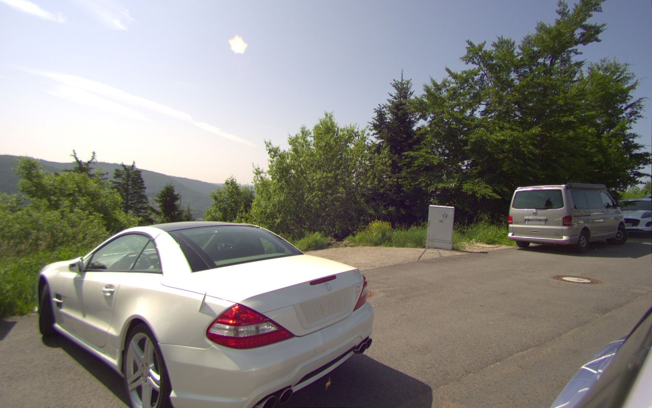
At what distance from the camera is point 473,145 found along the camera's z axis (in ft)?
47.7

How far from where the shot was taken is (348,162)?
14388 millimetres

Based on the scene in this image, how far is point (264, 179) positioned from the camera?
61.8 ft

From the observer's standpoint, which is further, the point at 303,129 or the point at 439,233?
the point at 303,129

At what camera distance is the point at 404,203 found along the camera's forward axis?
66.7 ft

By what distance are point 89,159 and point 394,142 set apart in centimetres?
5263

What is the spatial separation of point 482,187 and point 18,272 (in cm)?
1459

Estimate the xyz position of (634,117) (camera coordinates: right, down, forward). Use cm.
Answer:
(1813, -459, 1953)

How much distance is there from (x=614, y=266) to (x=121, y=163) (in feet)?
201

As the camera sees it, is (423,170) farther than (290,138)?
Yes

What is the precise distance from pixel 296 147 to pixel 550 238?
10384 millimetres

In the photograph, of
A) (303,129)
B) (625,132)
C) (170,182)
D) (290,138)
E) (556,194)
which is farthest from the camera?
(170,182)

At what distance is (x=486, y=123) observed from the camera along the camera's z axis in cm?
1429

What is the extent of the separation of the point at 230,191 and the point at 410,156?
55.7 feet

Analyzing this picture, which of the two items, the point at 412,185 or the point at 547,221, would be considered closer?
the point at 547,221

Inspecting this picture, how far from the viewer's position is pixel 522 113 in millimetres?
15158

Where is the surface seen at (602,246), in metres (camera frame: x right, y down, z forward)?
(9.00, 1.42, 10.81)

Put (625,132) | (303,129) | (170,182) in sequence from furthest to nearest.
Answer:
(170,182) > (625,132) > (303,129)

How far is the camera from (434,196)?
17.4 m

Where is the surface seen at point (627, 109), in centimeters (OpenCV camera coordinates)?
(1782, -504, 1963)

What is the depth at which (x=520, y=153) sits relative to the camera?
1502 cm

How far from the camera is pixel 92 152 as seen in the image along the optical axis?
5188cm

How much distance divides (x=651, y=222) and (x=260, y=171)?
1709 centimetres
